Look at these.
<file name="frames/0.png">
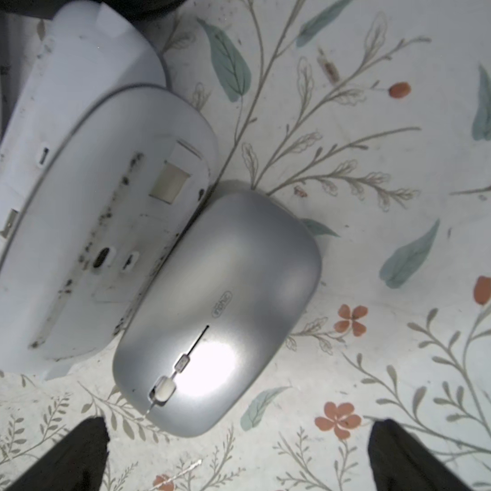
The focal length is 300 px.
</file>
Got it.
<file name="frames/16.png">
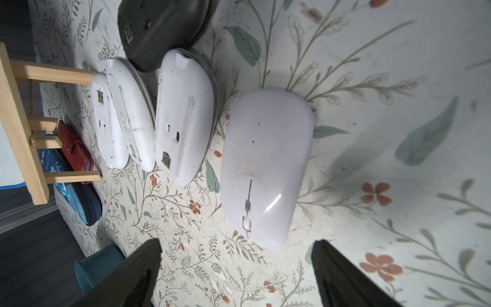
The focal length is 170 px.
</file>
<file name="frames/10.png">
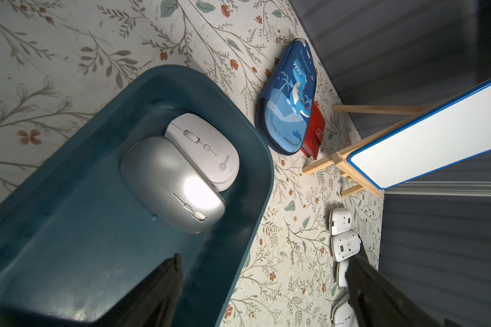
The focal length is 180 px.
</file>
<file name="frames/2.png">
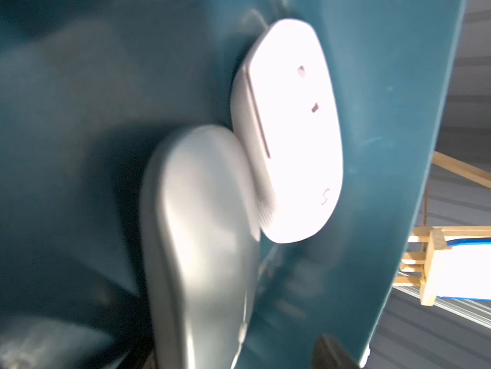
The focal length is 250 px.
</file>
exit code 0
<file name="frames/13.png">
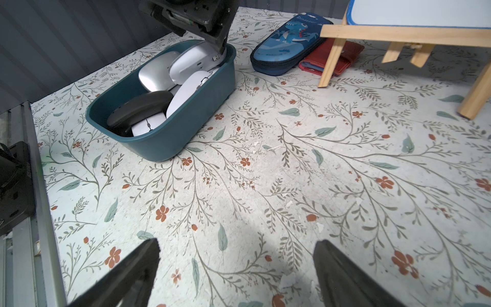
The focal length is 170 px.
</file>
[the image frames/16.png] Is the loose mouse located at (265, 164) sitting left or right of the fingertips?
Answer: From what I can see, right.
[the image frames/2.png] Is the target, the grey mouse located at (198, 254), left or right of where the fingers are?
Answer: My answer: left.
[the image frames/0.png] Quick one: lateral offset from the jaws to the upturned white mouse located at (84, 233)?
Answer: Approximately 0.050 m to the left.
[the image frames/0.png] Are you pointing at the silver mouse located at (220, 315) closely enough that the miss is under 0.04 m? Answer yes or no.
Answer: yes
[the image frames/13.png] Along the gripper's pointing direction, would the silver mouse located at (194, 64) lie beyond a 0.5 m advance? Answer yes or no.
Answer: no
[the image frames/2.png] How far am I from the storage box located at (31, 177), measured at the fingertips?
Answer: approx 0.083 m
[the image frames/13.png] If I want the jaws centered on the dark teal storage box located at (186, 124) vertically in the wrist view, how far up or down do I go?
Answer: Offset is 0.008 m up.
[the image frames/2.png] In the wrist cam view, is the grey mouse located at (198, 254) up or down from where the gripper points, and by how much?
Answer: Just 0.042 m up.
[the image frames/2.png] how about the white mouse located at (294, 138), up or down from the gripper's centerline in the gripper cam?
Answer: Up, as the camera sees it.
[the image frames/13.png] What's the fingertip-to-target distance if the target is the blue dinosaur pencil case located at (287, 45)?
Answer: Something like 0.366 m.
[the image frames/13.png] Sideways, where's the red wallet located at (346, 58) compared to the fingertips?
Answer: 0.200 m to the right, roughly.
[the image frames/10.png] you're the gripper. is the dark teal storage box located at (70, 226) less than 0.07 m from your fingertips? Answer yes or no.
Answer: no
